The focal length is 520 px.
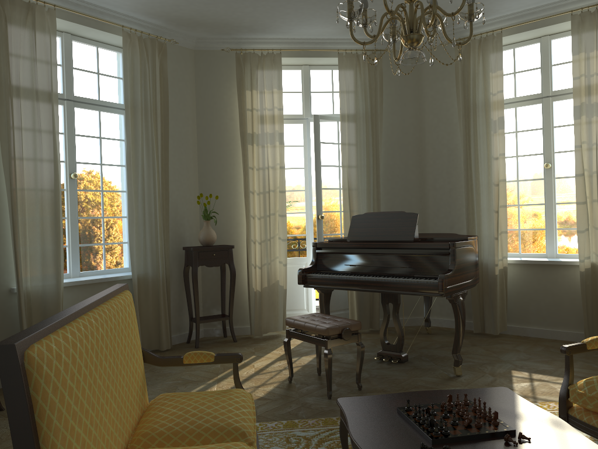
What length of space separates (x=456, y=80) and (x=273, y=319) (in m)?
3.58

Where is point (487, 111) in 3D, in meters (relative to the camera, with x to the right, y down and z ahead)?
(2.14, -1.28, 5.87)

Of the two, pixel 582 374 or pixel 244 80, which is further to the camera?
pixel 244 80

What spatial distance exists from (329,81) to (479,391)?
5.02 m

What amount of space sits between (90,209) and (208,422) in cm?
404

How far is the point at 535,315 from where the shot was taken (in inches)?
227

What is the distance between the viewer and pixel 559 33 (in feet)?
19.2

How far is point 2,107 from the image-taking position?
14.5 feet

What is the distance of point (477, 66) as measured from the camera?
595 centimetres

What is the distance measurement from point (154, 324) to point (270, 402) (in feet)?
7.05

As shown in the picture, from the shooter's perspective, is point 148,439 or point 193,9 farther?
point 193,9

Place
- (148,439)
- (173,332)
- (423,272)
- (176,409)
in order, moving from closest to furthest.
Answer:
(148,439) < (176,409) < (423,272) < (173,332)

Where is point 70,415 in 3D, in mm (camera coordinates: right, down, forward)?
(-655, 548, 1483)

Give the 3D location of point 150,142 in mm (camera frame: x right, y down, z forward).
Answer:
(-1595, -880, 5557)

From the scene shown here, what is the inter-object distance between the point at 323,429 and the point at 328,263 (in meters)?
1.99

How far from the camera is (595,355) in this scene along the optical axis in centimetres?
497

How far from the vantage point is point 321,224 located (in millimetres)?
6467

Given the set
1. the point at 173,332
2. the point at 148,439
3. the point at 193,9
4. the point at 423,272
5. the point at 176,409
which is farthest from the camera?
the point at 173,332

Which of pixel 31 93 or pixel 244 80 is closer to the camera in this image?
pixel 31 93

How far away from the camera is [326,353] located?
3944 mm

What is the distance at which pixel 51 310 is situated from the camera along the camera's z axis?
4632 millimetres

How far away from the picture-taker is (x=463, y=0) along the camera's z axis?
7.85ft

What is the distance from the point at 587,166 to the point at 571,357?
338 centimetres
